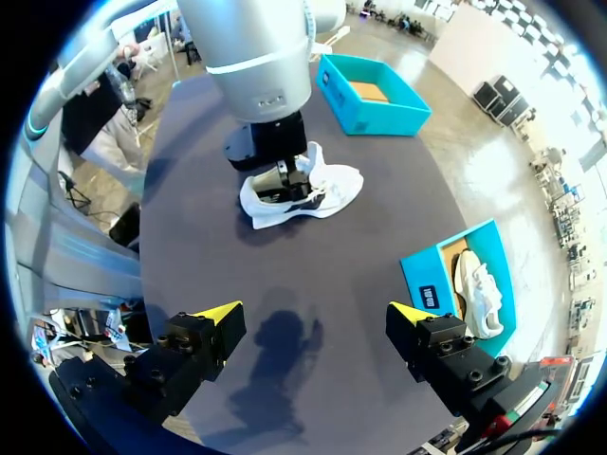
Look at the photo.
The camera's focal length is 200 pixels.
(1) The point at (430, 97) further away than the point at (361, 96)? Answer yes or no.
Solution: yes
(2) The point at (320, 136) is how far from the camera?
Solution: 55.4cm
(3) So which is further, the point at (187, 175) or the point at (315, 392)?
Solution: the point at (187, 175)
